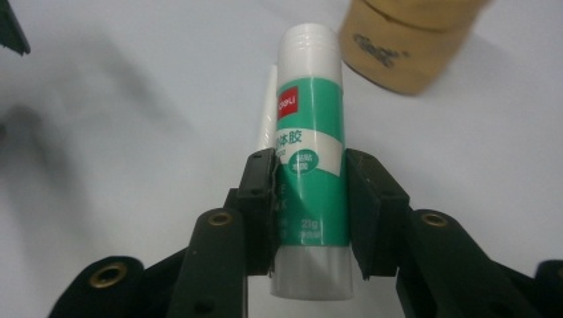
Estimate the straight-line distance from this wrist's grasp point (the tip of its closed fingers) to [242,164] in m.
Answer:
0.09

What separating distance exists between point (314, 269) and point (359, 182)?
24mm

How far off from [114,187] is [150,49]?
130 mm

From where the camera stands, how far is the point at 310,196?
0.243 ft

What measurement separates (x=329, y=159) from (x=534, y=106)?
0.662 ft

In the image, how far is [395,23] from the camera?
16.4 centimetres

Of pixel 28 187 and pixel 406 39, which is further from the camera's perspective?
pixel 28 187

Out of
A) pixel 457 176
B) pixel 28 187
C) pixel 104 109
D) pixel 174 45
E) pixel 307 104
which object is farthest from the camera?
pixel 174 45

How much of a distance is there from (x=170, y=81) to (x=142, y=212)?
0.358ft

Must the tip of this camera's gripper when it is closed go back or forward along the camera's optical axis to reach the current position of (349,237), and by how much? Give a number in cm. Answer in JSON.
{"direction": "back", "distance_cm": 3.5}

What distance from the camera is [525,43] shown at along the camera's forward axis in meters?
0.22

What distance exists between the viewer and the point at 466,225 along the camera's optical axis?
0.536ft

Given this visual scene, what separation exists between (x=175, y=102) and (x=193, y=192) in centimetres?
7.8

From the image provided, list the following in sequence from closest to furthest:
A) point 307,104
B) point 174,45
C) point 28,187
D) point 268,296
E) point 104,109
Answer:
point 307,104
point 268,296
point 28,187
point 104,109
point 174,45

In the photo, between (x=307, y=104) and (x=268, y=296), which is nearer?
(x=307, y=104)

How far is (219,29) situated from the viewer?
25.7 cm

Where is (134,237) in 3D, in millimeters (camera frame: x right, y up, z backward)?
(-90, -49, -176)

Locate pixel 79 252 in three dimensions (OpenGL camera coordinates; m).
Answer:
(-0.123, -0.057, -0.175)

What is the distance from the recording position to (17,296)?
0.544 feet

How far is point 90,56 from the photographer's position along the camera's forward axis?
0.836 ft

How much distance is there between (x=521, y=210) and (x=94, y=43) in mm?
351

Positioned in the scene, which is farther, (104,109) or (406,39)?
(104,109)

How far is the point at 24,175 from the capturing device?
0.666 feet

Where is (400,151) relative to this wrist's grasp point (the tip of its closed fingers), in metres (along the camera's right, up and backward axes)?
(0.069, 0.011, -0.076)

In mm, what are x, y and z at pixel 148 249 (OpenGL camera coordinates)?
(-80, -55, -172)

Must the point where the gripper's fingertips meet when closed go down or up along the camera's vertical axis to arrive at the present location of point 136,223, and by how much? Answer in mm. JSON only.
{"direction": "down", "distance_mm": 34}

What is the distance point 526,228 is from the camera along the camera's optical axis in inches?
6.31
